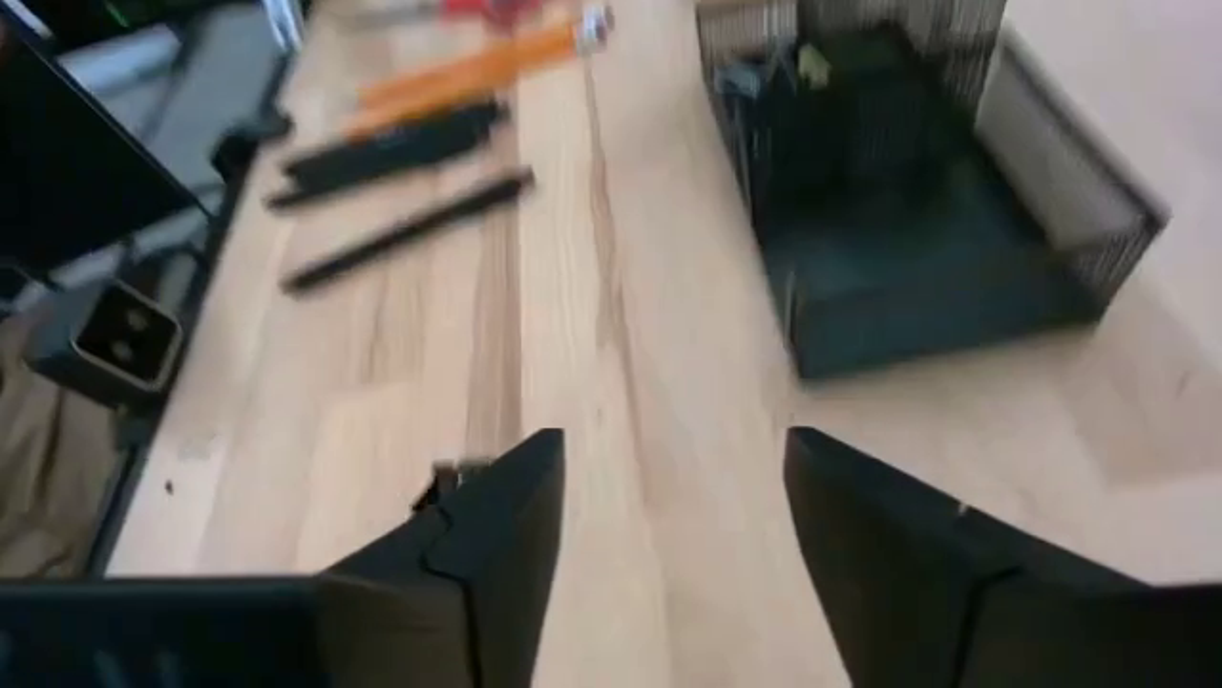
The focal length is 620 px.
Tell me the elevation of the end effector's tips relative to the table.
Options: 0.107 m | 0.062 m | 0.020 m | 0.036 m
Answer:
0.107 m
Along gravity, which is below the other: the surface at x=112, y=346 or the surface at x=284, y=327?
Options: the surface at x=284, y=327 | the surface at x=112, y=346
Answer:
the surface at x=284, y=327
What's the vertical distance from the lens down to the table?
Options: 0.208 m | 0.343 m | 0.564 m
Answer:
0.208 m
